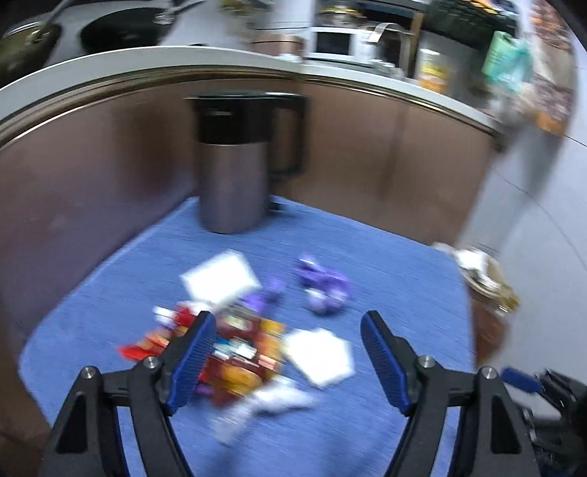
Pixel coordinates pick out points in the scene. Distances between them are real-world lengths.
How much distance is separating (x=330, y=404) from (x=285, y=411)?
0.158 ft

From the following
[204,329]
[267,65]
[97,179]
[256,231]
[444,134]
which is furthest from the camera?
[444,134]

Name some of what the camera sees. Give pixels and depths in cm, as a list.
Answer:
- white paper [218,279]: 19.5 cm
- blue cloth-covered table [389,260]: 40.1 cm
- black lid [232,120]: 31.5 cm

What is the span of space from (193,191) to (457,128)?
39.30 inches

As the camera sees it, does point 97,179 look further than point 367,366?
Yes

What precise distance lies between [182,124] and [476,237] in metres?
1.120

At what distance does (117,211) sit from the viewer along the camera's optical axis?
338 millimetres

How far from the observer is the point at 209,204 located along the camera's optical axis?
397mm

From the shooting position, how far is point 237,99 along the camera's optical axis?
0.969 ft

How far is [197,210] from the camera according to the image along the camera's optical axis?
0.472m

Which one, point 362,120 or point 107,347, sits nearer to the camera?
point 107,347

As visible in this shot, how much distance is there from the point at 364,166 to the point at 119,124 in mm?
956

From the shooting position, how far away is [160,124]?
0.367 m

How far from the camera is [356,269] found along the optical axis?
1.234 feet

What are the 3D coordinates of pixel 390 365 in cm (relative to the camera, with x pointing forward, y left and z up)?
(7.4, -3.6, -4.6)

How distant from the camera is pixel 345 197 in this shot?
1.130 meters

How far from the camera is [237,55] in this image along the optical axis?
1.514 feet

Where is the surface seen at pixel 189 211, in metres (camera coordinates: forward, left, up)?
(0.465, 0.216, 0.057)
